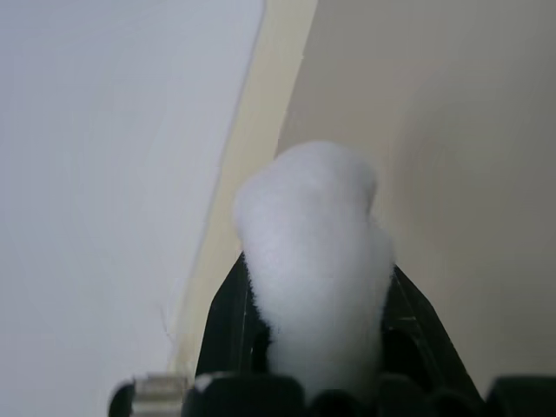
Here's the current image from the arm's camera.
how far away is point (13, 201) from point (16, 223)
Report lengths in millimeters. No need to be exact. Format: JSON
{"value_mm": 31}
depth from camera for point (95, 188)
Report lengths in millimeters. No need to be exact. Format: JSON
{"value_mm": 485}
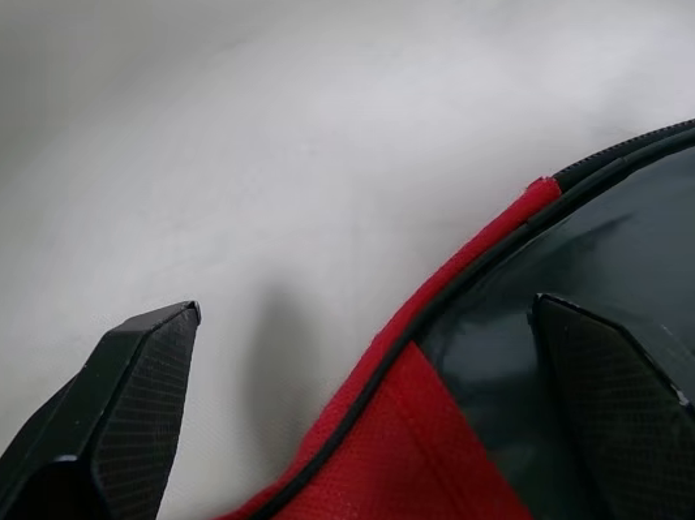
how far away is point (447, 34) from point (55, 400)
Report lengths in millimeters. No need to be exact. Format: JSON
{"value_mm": 150}
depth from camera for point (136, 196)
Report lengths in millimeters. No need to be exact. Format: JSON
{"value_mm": 152}
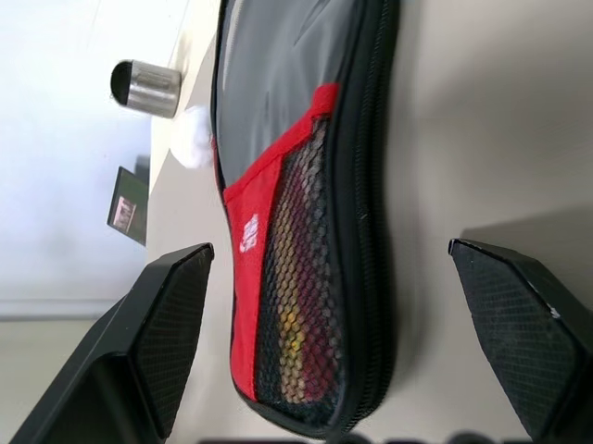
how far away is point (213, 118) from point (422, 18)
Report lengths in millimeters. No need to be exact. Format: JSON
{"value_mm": 179}
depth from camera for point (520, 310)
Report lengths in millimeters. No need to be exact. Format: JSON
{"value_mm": 72}
